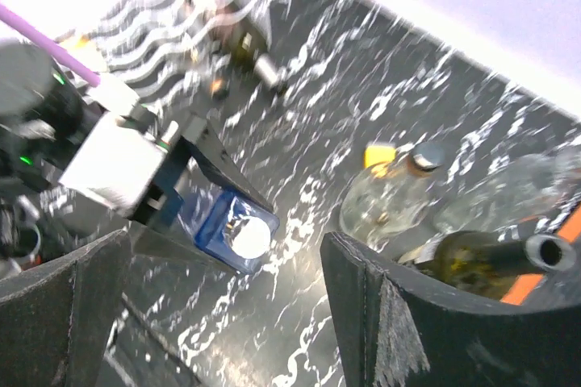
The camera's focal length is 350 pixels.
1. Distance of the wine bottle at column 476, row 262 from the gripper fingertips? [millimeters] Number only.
278
